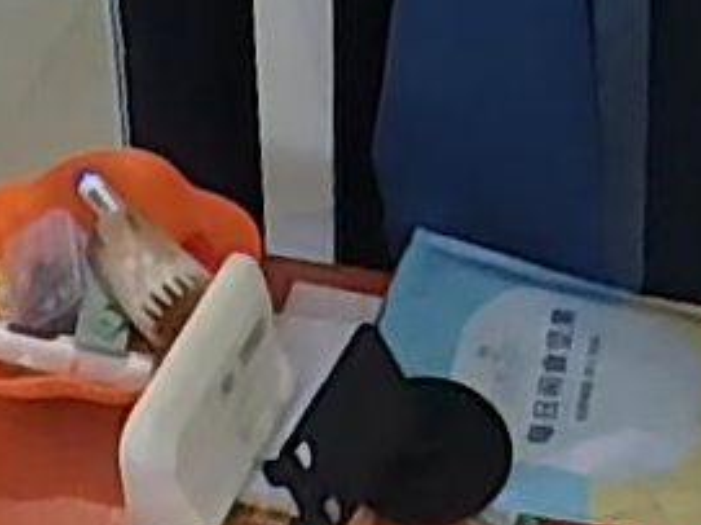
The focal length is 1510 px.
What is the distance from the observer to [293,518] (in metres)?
0.822

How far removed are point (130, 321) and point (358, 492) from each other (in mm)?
163

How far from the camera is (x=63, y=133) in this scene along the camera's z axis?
1921mm

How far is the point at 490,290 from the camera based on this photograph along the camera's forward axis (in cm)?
89.9

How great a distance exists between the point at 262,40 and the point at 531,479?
0.303 metres

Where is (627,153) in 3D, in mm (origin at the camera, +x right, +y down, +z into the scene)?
(148, -58, 813)

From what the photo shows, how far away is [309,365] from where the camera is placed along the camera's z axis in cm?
87.4

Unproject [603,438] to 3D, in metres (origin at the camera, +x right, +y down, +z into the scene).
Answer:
(0.138, 0.096, 0.839)

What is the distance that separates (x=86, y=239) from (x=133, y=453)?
181 millimetres

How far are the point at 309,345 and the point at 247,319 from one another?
3.46 inches

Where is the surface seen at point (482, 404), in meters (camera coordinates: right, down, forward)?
(0.074, 0.079, 0.855)

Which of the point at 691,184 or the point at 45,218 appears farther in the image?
the point at 45,218

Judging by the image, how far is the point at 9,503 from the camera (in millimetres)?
843

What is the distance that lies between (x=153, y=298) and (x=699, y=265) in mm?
316

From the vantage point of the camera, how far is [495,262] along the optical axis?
3.058 ft

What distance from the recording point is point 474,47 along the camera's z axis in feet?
2.591

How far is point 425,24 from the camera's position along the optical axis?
788mm

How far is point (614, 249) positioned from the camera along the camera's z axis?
0.897 m

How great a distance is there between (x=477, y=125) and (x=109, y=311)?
0.760ft

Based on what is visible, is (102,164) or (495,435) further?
(102,164)
